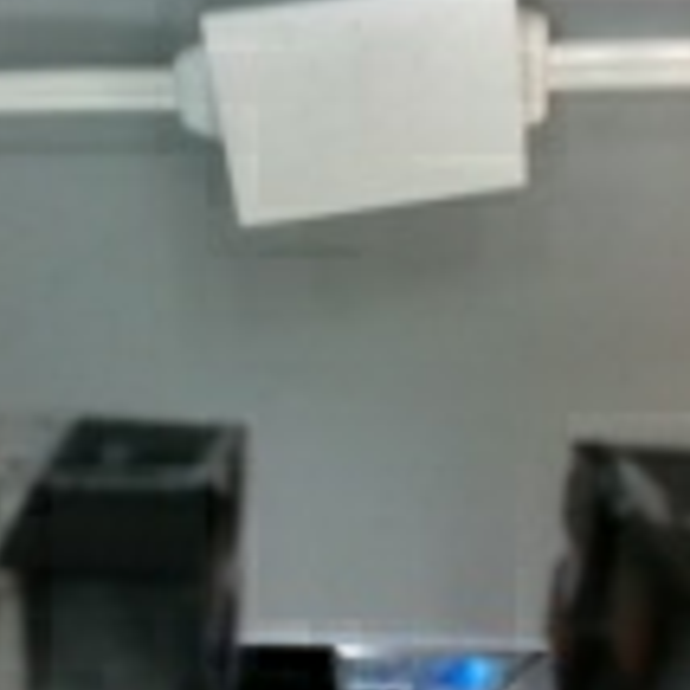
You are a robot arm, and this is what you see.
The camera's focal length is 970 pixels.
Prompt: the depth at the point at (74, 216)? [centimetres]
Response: Around 18.5 centimetres.

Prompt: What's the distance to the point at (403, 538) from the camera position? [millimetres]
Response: Around 210 millimetres.

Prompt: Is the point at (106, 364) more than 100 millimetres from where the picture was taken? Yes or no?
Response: Yes.

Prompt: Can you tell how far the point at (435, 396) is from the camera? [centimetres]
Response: Around 19.2 centimetres.

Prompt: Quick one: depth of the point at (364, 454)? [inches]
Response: Around 7.9 inches.

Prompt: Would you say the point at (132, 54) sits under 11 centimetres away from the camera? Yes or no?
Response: No.

